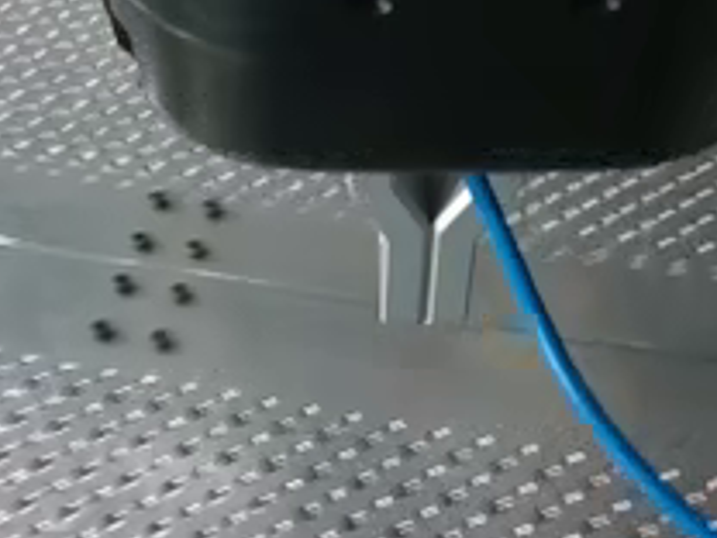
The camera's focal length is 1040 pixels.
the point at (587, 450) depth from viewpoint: 18.7 inches.
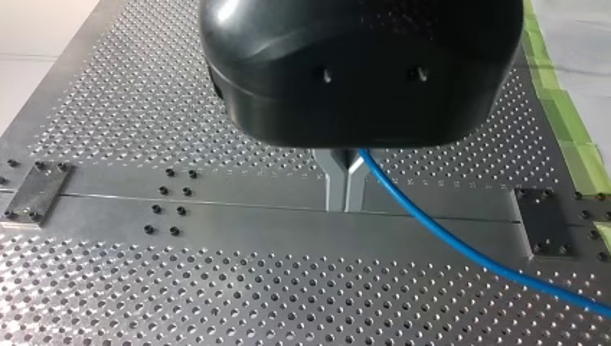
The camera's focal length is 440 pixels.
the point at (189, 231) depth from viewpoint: 20.7 inches.
